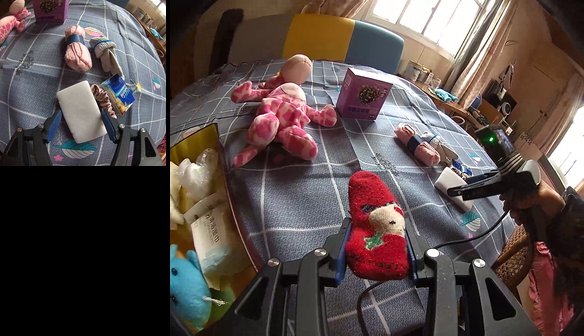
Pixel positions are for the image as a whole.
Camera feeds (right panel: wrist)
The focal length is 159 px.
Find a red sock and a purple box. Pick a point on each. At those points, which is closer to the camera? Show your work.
Red sock: at (377, 227), depth ≈ 9.4 cm
Purple box: at (362, 96), depth ≈ 33.0 cm
Depths: 9.4 < 33.0
Closer: red sock
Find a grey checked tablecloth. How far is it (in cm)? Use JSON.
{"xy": [294, 197], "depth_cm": 18.7}
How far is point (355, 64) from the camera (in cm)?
75.7
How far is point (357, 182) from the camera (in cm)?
12.0
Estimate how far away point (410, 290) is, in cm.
15.7
